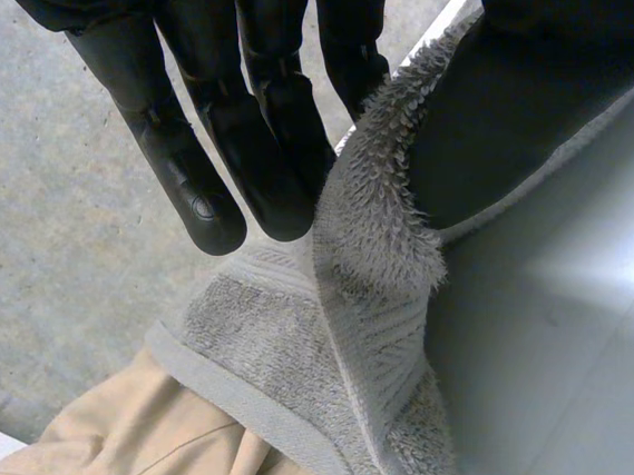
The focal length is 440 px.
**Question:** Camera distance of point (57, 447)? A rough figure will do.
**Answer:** Somewhere near 28 centimetres.

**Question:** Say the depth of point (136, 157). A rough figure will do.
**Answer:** Approximately 59 centimetres.

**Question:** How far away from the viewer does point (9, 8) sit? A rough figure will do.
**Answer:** About 54 centimetres from the camera.

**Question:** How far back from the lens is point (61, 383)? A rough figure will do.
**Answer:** 59 centimetres.

